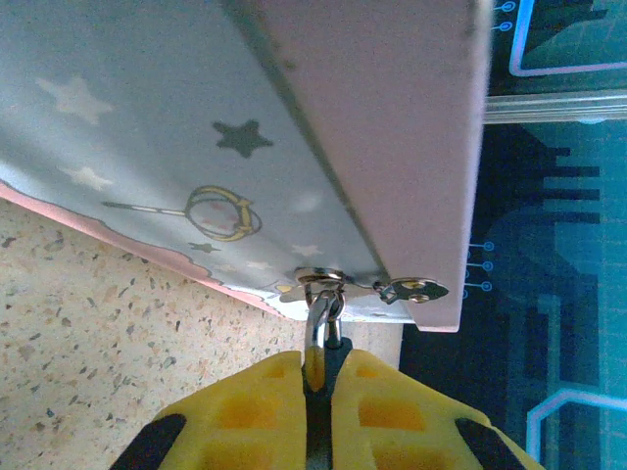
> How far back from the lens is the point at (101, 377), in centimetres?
I'd say 10.2 cm.
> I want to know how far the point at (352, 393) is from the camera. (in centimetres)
7.1 cm or so.
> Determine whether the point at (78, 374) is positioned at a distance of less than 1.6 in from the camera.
No.
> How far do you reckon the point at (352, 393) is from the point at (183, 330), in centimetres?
Around 8.0 cm.
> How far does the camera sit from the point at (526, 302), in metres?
Maybe 0.642 m.
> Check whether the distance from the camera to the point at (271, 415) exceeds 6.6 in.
No.
